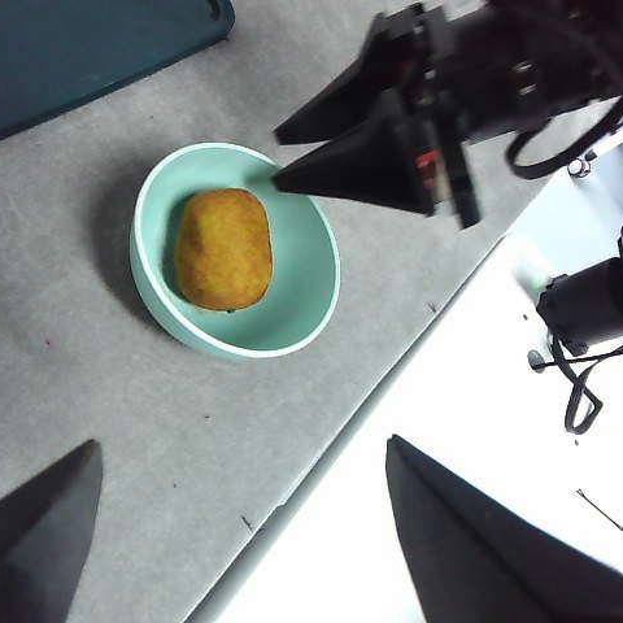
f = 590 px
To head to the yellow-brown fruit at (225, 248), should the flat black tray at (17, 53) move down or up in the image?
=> down
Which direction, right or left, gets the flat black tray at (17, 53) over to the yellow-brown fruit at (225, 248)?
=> right
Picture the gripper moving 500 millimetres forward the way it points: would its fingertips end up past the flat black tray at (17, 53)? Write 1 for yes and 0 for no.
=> 1
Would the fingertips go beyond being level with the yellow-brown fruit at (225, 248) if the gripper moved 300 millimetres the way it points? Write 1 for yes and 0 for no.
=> 1
